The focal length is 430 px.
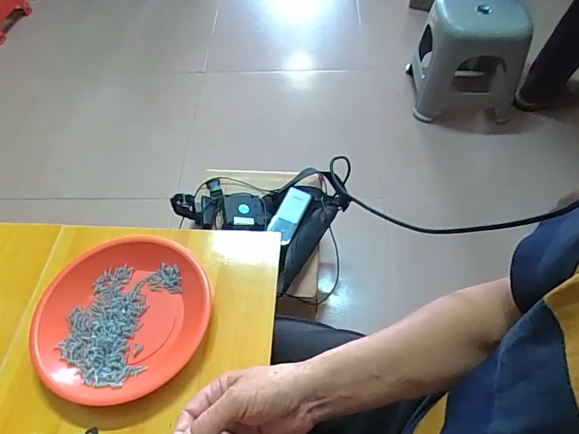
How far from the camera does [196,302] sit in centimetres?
50.7

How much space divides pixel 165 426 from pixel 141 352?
3.31 inches

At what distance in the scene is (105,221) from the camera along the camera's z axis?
4.689 feet

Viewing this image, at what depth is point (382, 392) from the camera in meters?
0.396

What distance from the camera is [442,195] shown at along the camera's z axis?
150.1cm

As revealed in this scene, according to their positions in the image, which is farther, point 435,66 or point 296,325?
point 435,66

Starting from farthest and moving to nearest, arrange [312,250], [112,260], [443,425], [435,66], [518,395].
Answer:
1. [435,66]
2. [312,250]
3. [112,260]
4. [443,425]
5. [518,395]

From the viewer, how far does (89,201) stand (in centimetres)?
137.5

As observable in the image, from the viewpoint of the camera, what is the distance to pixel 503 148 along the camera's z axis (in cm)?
151.9

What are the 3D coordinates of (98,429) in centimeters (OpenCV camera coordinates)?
(-19.5, 21.7, 43.6)

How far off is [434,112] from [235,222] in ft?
3.038

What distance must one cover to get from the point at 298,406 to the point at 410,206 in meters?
1.223

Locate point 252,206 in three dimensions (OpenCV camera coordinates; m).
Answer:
(-0.077, -0.022, 0.882)

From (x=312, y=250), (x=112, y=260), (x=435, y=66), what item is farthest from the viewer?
(x=435, y=66)

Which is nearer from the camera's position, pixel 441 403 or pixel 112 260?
pixel 441 403

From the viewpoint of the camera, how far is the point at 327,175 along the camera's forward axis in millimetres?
975

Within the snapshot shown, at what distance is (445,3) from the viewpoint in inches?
53.87

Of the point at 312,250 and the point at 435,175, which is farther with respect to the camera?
the point at 435,175

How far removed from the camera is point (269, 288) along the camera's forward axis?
1.775 ft

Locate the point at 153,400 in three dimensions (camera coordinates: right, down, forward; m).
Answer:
(-0.145, 0.195, 0.454)

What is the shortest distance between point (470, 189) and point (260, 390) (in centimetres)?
134.9

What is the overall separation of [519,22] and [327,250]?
3.262 feet
